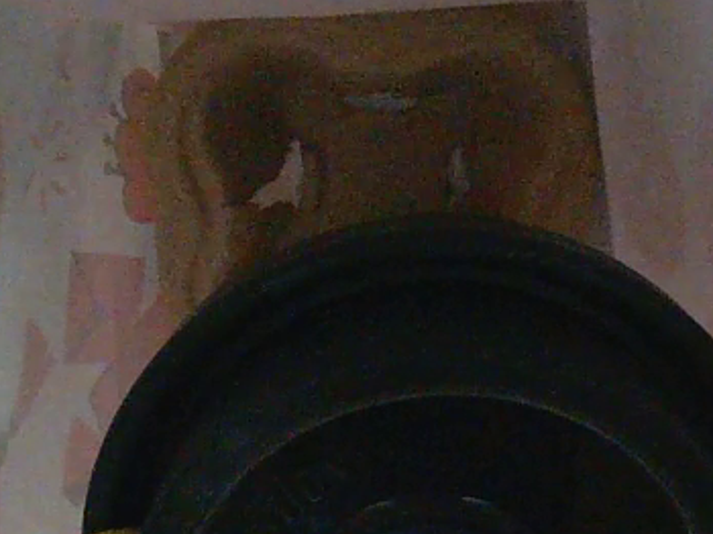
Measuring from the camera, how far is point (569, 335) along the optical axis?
7.9 cm

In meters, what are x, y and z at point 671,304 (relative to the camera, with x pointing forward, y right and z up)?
(0.083, 0.034, -0.004)

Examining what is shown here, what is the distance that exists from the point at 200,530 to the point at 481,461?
0.091 feet

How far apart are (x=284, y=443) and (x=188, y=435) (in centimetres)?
1.9

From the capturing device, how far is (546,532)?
3.06 inches

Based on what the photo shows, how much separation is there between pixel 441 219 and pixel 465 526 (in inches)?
1.25

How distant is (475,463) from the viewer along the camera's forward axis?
77mm

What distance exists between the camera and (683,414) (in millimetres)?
85

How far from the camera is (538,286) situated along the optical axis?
0.084m

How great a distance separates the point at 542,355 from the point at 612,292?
0.014 metres

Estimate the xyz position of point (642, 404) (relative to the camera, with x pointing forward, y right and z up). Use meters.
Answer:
(0.074, 0.027, -0.013)

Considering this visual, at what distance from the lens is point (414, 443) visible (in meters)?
0.077

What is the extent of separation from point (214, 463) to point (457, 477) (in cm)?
2.3

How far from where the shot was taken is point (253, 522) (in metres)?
0.079

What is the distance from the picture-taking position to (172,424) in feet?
0.296

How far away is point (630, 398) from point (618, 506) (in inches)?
0.46

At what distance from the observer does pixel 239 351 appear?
87mm

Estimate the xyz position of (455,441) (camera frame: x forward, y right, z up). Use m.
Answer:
(0.077, 0.010, -0.017)
